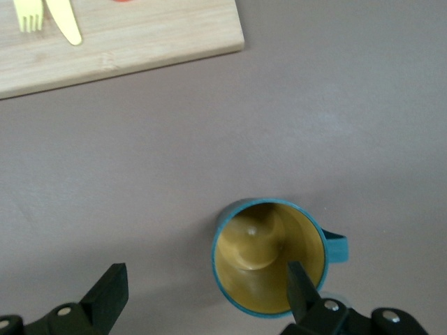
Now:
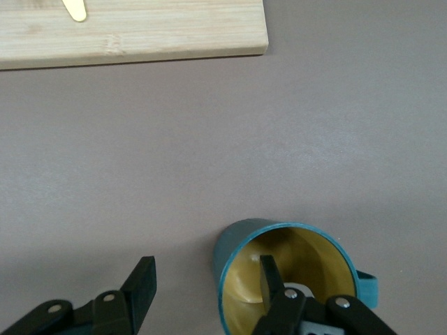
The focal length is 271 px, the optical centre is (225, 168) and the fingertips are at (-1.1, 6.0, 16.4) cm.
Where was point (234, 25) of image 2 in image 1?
[211, 28]
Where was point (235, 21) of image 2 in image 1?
[211, 25]
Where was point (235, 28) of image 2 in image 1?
[212, 31]
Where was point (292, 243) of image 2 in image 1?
[282, 216]
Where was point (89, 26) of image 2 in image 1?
[85, 48]
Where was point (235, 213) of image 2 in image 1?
[231, 195]
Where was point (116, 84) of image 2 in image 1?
[115, 94]
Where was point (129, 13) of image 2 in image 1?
[118, 31]
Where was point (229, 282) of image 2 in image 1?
[230, 254]
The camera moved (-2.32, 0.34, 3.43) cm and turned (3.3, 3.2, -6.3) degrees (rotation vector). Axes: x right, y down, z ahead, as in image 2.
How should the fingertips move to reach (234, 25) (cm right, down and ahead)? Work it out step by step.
Match in image 1: (211, 28)
Lens distortion: small
Corrected for the turn = (211, 28) rotated by (-3.3, -3.2, 6.3) degrees = (211, 45)
Disparity in x = 211 - 234 = -23 px
Pixels from centre = 211 - 225 = -14 px
Depth = (focal length × move right - pixels from centre × move ahead) / disparity = (271 × (-2.32) - (-14) × 3.43) / (-23) = (-628.72 - (-48.02)) / (-23) = -580.7 / (-23) = 25.2 cm
Right of the camera ≈ 0.9 cm
Down from the camera ≈ -13.4 cm
Offset = (right, down, depth) - fingertips = (0.9, -13.4, 25.2) - (-1.1, 6.0, 16.4) = (2.0, -19.4, 8.8) cm
Would closing now pinch that exact spot? no
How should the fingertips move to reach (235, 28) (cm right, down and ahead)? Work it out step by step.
Match in image 1: (212, 31)
Lens distortion: small
Corrected for the turn = (212, 31) rotated by (-3.3, -3.2, 6.3) degrees = (211, 48)
Disparity in x = 211 - 235 = -24 px
Pixels from centre = 211 - 225 = -14 px
Depth = (focal length × move right - pixels from centre × move ahead) / disparity = (271 × (-2.32) - (-14) × 3.43) / (-24) = (-628.72 - (-48.02)) / (-24) = -580.7 / (-24) = 24.2 cm
Right of the camera ≈ 0.9 cm
Down from the camera ≈ -12.7 cm
Offset = (right, down, depth) - fingertips = (0.9, -12.7, 24.2) - (-1.1, 6.0, 16.4) = (2.0, -18.7, 7.8) cm
Would closing now pinch that exact spot? no
